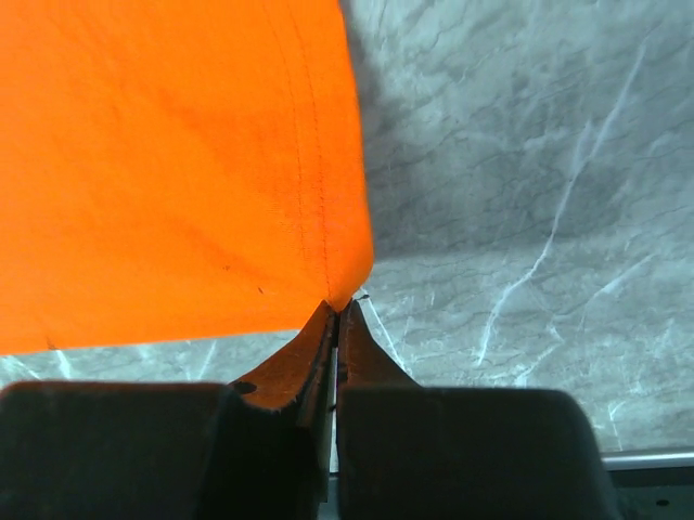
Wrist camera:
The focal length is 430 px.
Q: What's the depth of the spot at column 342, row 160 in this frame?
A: 5.7 in.
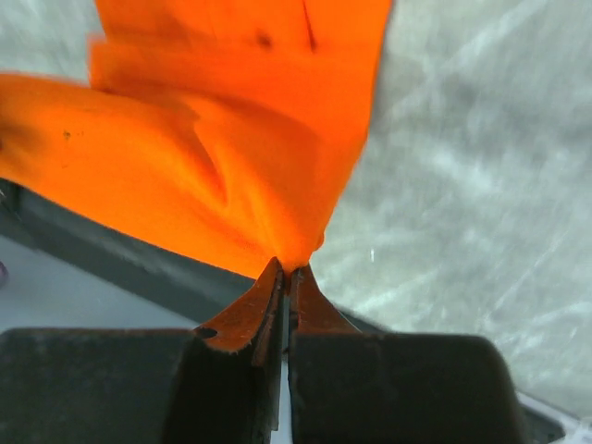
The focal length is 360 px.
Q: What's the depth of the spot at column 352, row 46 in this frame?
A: 8.6 in.
